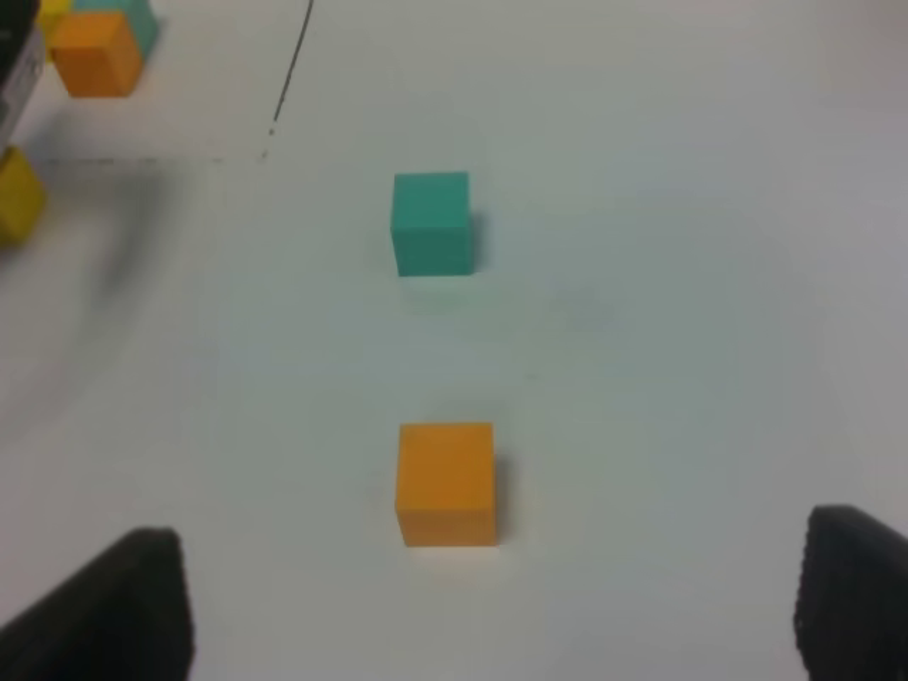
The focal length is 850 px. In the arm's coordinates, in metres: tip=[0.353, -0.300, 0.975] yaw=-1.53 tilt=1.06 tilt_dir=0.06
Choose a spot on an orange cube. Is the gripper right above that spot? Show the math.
Orange cube: at (447, 484)
Spot straight below the gripper: below the image
Gap right in the image ≈ -0.014 m
Gap up in the image ≈ 0.122 m
Image right, in the arm's axes = (cos(yaw), sin(yaw)) = (cos(-1.53), sin(-1.53)) = (0.041, -0.999)
Image up, in the arm's axes = (-sin(yaw), cos(yaw)) = (0.999, 0.041)
Move = gap right × image right + gap up × image up = -0.014 × (0.041, -0.999) + 0.122 × (0.999, 0.041) = (0.121, 0.019) m
New position = tip + move = (0.353, -0.300) + (0.121, 0.019) = (0.474, -0.281) m
Distance to move = √(0.121² + 0.019²) = 0.122 m
Lined up (within 0.02 m)? 0.122 ≥ 0.02, so no
